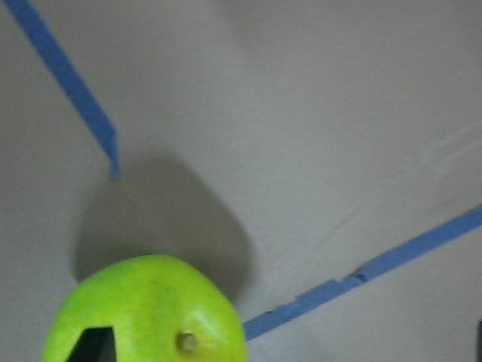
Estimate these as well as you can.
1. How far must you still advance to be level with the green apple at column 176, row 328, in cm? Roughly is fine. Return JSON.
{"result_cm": 6}
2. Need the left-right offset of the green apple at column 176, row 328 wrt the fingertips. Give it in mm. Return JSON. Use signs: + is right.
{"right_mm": -39}
